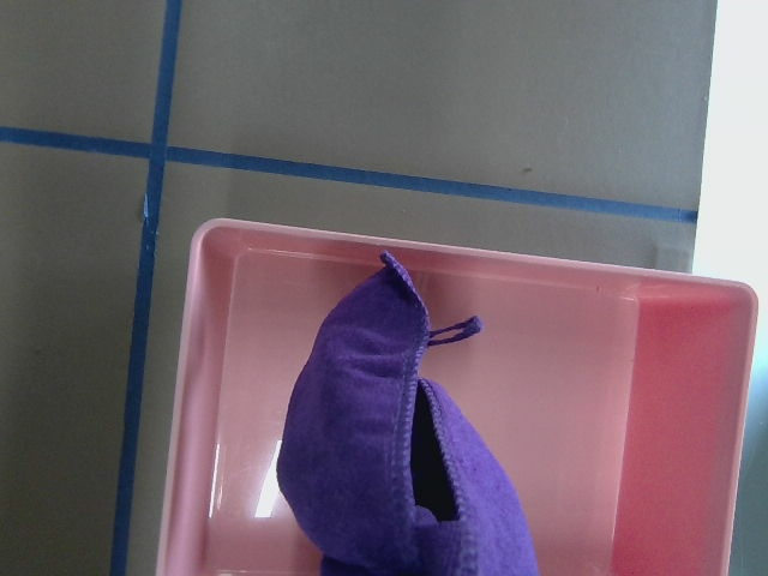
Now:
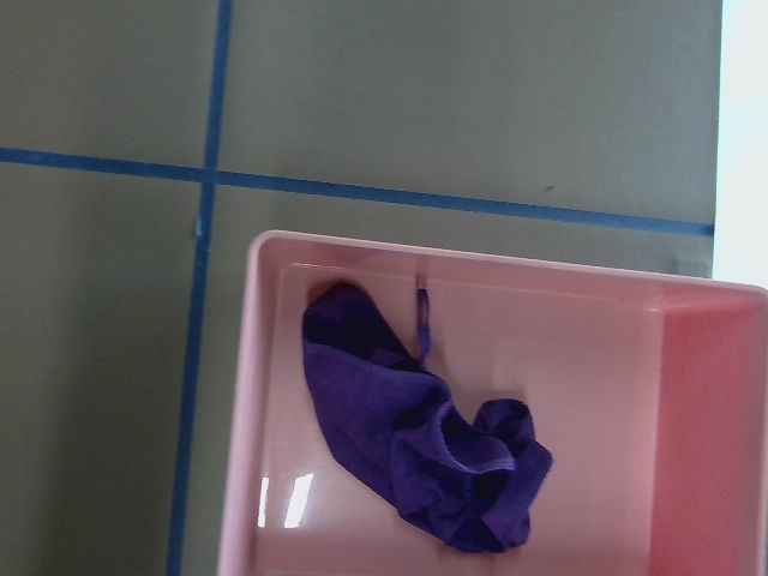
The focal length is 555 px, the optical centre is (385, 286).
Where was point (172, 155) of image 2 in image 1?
[116, 128]
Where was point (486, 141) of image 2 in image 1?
[460, 117]
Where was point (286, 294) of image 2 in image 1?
[243, 281]
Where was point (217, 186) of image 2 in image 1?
[167, 163]
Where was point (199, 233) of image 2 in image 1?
[147, 215]
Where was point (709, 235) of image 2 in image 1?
[692, 222]
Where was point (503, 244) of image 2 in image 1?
[475, 229]
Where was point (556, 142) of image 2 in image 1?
[534, 120]
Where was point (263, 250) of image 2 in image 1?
[208, 240]
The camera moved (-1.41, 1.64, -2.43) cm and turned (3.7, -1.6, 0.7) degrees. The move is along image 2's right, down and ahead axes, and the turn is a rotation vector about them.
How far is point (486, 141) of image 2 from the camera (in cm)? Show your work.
In image 1: (460, 117)
Lens distortion: small
Corrected for the turn = (460, 117) rotated by (-3.7, 1.6, -0.7) degrees = (473, 154)
Disparity in x = 473 - 486 = -13 px
Pixels from centre = 473 - 385 = 88 px
Depth = (focal length * move right - pixels from centre * move ahead) / disparity = (555 * (-1.41) - 88 * (-2.43)) / (-13) = (-782.55 - (-213.84)) / (-13) = -568.71 / (-13) = 43.7 cm
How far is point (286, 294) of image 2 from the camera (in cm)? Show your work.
In image 1: (243, 281)
Lens distortion: small
Corrected for the turn = (243, 281) rotated by (-3.7, 1.6, -0.7) degrees = (259, 318)
Disparity in x = 259 - 286 = -27 px
Pixels from centre = 259 - 385 = -126 px
Depth = (focal length * move right - pixels from centre * move ahead) / disparity = (555 * (-1.41) - (-126) * (-2.43)) / (-27) = (-782.55 - 306.18) / (-27) = -1088.73 / (-27) = 40.3 cm
